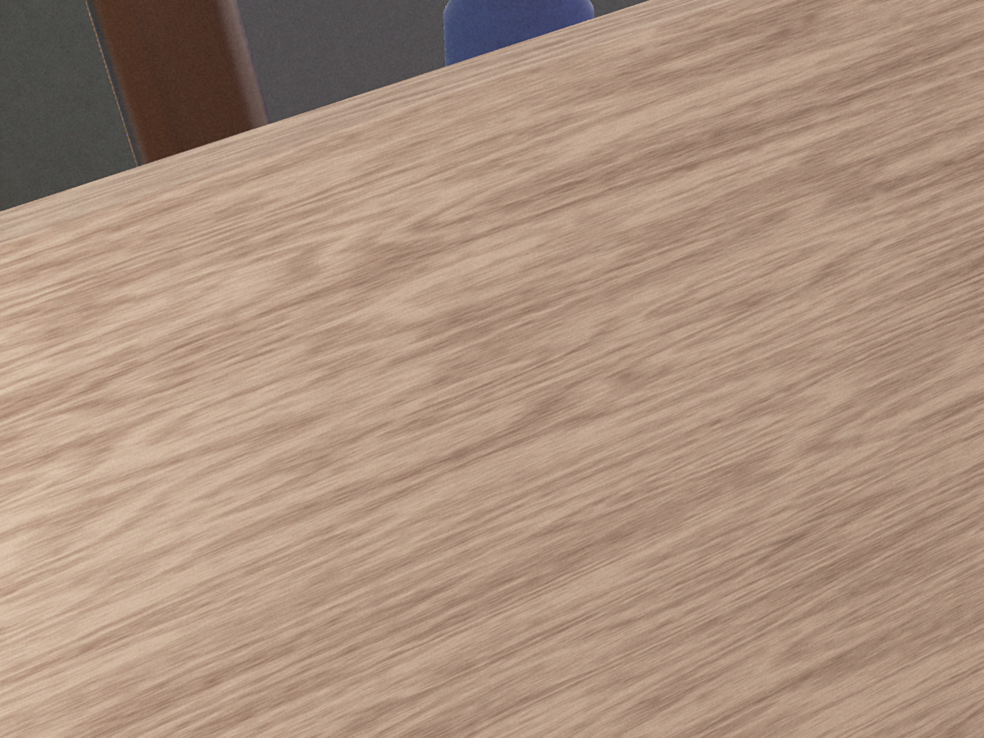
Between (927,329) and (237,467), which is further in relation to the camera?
(927,329)

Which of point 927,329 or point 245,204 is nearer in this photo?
point 245,204

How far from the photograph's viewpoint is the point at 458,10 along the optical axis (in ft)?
5.54

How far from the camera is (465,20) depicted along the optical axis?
1682mm

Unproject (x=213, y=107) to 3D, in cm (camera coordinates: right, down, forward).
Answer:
(-12.2, -11.4, 128.4)

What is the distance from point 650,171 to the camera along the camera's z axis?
1039mm

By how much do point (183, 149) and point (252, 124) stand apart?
0.03 meters

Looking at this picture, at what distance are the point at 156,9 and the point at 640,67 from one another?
313 millimetres

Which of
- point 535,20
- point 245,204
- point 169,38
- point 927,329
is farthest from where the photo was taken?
point 535,20

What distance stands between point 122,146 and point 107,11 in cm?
145.4

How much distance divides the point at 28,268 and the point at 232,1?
42.2cm

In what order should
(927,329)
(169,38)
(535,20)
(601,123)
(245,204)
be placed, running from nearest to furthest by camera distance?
(245,204), (601,123), (927,329), (169,38), (535,20)

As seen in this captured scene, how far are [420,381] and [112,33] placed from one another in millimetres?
333

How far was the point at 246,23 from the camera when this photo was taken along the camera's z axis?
8.621 feet

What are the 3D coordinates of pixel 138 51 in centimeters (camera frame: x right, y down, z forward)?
(-15.3, -13.7, 126.8)

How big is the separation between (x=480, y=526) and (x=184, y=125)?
31.4 centimetres

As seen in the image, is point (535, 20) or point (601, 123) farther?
point (535, 20)

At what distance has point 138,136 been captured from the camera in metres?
1.30

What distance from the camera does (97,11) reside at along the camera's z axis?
49.94 inches

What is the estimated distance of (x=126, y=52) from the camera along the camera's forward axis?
4.169 feet

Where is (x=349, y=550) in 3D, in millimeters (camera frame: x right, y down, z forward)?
(-49, 63, 1013)

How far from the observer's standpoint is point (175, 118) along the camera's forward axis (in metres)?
1.28

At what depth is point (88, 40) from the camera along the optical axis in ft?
8.83
